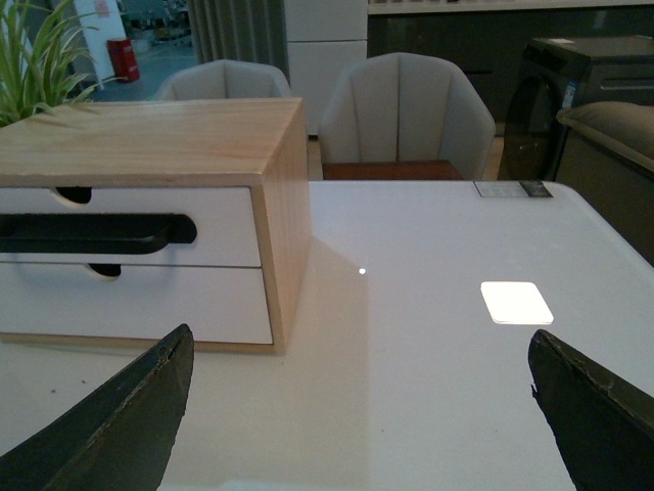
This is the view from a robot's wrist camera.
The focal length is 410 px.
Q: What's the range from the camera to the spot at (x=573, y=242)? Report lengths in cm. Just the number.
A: 66.4
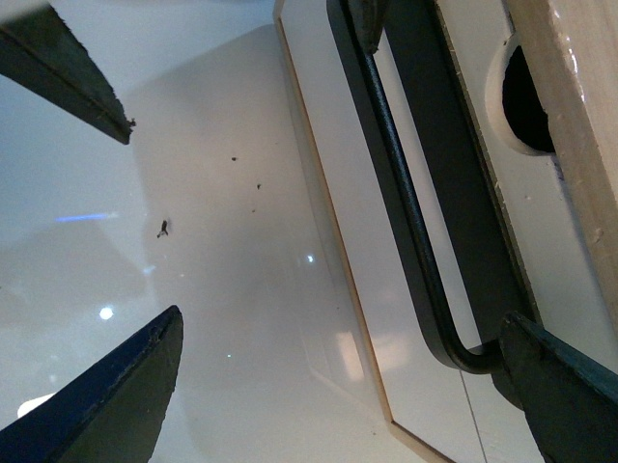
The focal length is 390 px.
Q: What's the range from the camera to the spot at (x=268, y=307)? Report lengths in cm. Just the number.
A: 29.2
